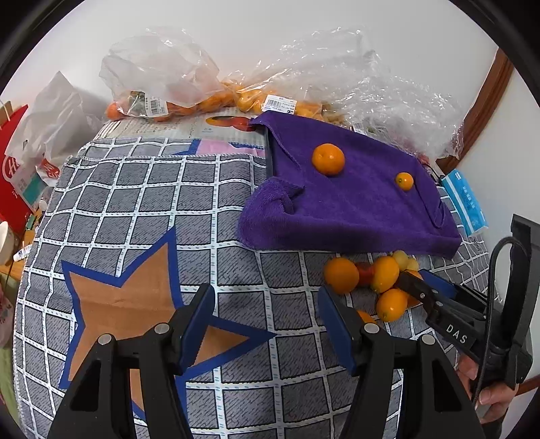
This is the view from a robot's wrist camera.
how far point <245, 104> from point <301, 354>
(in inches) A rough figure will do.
About 15 in.
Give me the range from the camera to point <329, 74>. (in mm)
About 290 mm.
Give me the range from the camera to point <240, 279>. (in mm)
About 162 mm.
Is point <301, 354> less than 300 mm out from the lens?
Yes.
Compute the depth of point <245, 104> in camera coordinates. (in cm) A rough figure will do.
About 32 cm.
